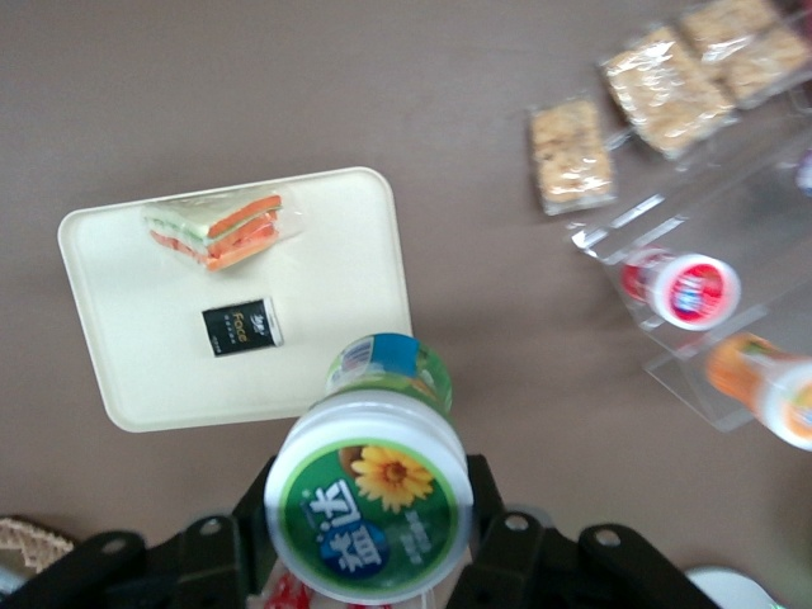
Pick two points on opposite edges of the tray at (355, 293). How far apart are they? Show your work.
Actual size ~ 38.6 cm
Edges: (82, 329), (403, 279)
Size in the image = sqrt((403 - 82)**2 + (329 - 279)**2) = 325 px
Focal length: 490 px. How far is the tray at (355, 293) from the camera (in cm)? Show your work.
Depth = focal length * actual size / size in the image = 490 * 38.6 / 325 = 58.2 cm
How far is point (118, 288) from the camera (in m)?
0.560
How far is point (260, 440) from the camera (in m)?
0.590
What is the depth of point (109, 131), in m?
0.524
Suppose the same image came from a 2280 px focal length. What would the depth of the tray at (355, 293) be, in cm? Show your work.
Depth = focal length * actual size / size in the image = 2280 * 38.6 / 325 = 270.8 cm
